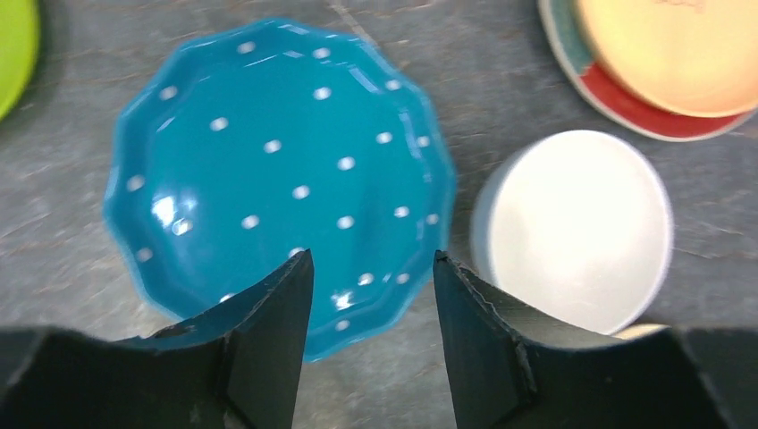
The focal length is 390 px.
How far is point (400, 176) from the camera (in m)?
0.247
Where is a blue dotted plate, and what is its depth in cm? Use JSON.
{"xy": [282, 158], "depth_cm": 23.4}
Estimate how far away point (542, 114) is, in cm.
27.8
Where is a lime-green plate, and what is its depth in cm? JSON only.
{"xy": [20, 18], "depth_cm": 20.1}
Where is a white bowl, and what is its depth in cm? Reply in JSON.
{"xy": [572, 223], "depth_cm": 24.8}
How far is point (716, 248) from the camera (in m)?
0.310
